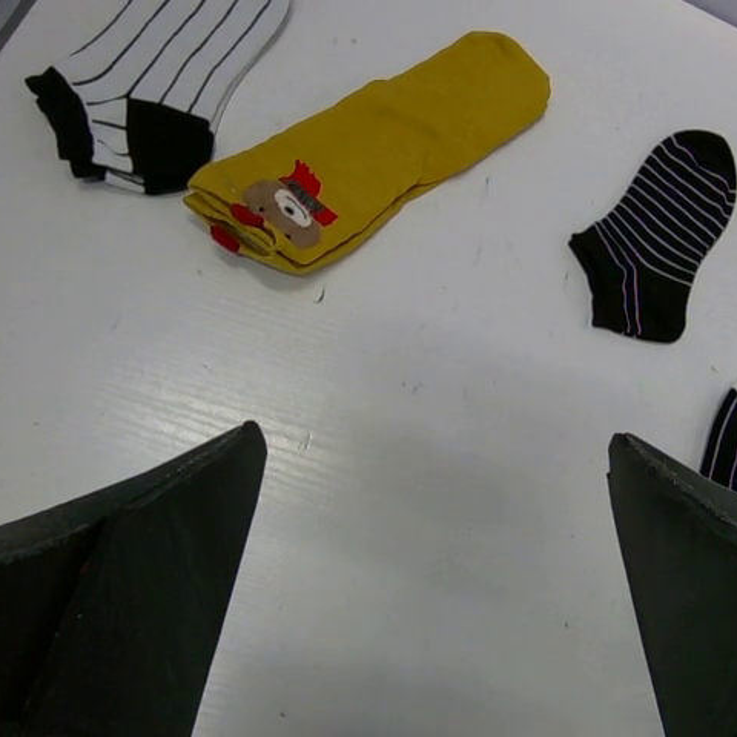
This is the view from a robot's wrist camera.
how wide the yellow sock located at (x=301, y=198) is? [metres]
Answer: Roughly 0.082m.
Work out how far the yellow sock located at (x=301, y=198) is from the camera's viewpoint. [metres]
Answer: Roughly 0.364m.
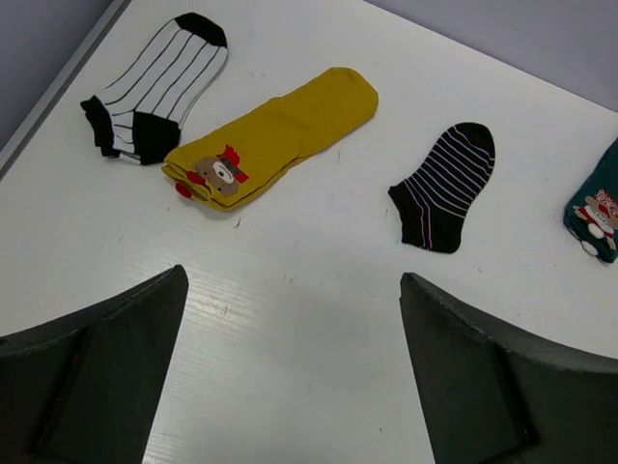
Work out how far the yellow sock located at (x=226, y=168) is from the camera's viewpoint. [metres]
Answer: Roughly 0.396m.
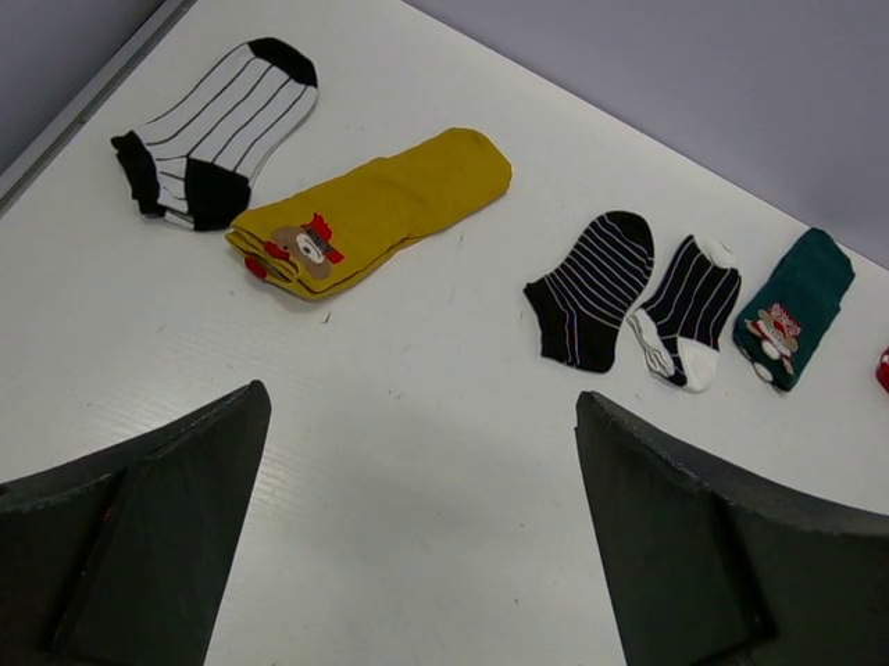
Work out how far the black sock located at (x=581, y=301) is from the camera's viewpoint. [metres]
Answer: Roughly 0.495m.
